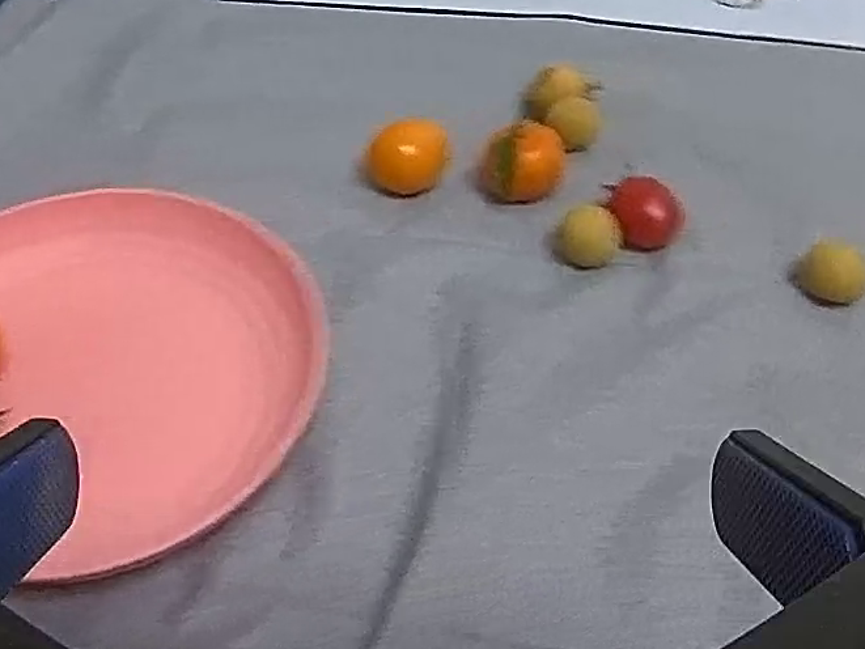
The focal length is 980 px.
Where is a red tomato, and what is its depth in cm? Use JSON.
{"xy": [641, 203], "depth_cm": 42.1}
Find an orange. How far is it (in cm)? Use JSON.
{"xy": [525, 161], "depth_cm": 44.6}
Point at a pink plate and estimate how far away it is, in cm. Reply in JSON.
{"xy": [161, 327], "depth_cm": 39.1}
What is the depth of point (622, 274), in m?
0.414
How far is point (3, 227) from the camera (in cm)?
41.6
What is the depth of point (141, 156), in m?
0.495
